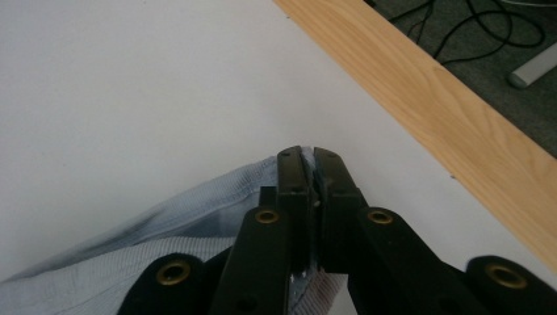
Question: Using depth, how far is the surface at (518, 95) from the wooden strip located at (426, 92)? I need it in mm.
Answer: About 1085 mm apart.

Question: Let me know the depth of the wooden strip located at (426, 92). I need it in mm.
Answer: That's 266 mm.

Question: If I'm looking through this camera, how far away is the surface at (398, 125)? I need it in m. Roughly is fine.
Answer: 0.23 m.

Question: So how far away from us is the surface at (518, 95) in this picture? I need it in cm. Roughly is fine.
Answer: Roughly 104 cm.

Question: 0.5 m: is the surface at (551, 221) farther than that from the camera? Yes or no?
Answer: no

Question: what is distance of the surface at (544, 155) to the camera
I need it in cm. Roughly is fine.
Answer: It's about 24 cm away.

